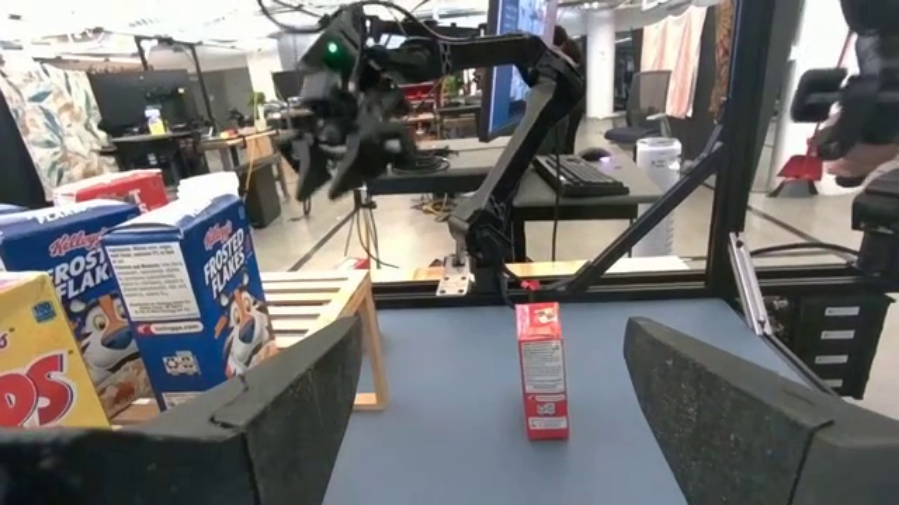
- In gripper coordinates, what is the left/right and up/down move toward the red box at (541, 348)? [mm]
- The gripper should go 68 mm right and 163 mm down.
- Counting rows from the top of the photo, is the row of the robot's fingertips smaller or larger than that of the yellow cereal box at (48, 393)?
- The row number is smaller for the robot's fingertips.
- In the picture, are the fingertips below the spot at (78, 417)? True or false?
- False.
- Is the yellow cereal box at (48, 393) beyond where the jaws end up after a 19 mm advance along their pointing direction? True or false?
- True
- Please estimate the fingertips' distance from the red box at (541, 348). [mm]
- Something like 315 mm.
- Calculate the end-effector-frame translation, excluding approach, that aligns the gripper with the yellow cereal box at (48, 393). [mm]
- Translate 165 mm left and 52 mm down.
